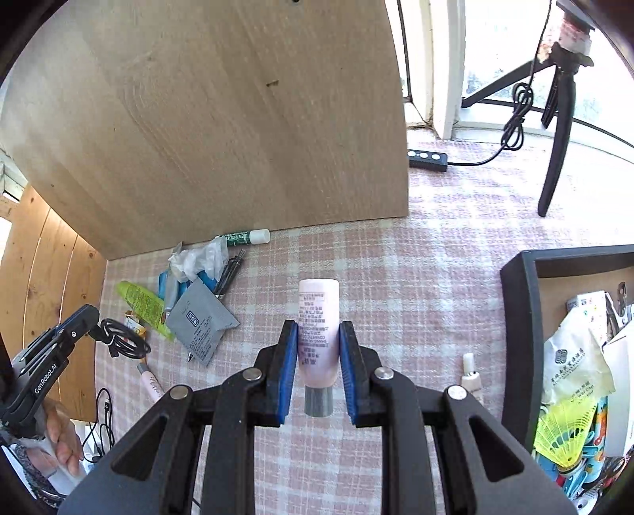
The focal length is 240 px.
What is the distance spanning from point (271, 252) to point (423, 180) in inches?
7.34

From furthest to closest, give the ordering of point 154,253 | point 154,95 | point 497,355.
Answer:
point 154,253, point 497,355, point 154,95

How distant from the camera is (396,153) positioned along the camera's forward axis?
0.172m

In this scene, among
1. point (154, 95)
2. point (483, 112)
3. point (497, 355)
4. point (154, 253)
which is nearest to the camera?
point (154, 95)

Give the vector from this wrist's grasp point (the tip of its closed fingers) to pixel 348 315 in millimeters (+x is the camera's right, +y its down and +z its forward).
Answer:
(26, 10, 87)

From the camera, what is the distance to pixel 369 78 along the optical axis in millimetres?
122

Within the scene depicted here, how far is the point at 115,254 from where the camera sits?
351mm

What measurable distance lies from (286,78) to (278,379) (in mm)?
169

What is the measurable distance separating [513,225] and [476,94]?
158 millimetres

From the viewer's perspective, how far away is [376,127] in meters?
0.154

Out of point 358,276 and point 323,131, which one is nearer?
point 323,131

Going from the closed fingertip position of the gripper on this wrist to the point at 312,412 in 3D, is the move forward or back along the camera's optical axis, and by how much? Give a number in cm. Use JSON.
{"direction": "back", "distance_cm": 2.0}

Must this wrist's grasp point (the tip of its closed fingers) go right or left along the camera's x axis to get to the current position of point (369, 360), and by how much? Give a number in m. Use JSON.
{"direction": "right", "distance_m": 0.019}

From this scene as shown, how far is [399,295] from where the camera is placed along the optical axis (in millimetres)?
209

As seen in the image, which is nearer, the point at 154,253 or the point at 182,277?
the point at 182,277

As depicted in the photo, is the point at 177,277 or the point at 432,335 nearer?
the point at 432,335

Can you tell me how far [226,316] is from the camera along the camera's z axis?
0.250 metres

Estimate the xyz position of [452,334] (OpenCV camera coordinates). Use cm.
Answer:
(11.7, 6.2, 18.3)

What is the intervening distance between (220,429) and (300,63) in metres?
0.184

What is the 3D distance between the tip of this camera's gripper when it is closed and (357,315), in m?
0.092

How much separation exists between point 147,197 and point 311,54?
0.758ft

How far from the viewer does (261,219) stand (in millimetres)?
254

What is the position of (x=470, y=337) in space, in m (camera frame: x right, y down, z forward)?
(0.134, 0.065, 0.177)

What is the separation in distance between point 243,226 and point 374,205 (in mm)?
145

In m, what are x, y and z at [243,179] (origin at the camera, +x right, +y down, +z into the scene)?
(-0.068, -0.077, 0.206)

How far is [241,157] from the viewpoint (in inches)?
7.26

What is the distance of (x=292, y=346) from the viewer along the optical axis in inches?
3.85
